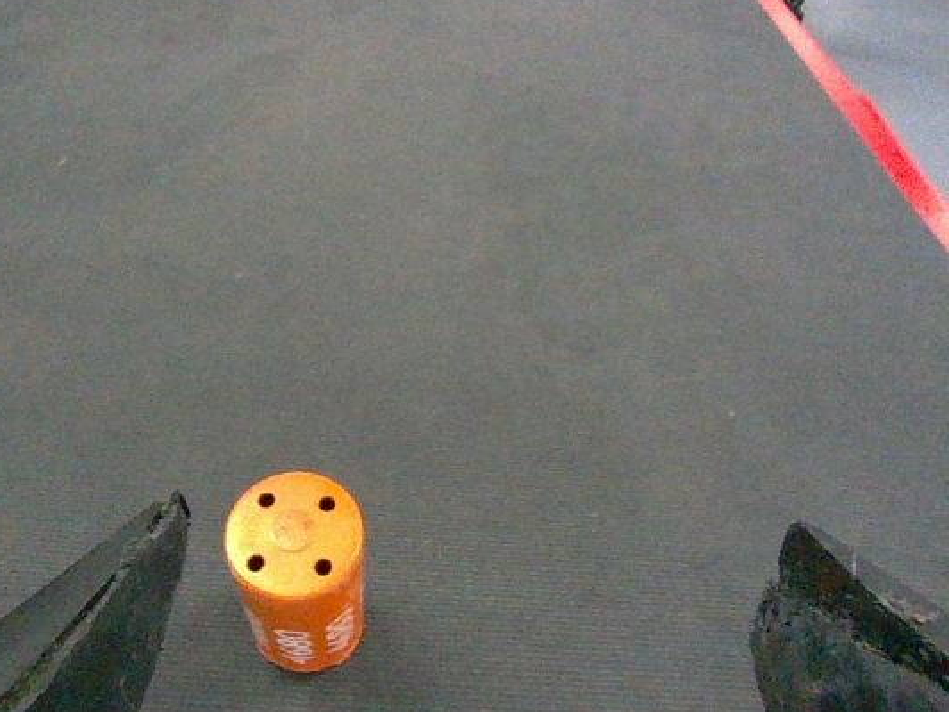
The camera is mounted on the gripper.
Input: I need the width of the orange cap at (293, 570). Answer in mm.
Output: 43 millimetres
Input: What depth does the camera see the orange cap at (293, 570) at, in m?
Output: 0.222 metres
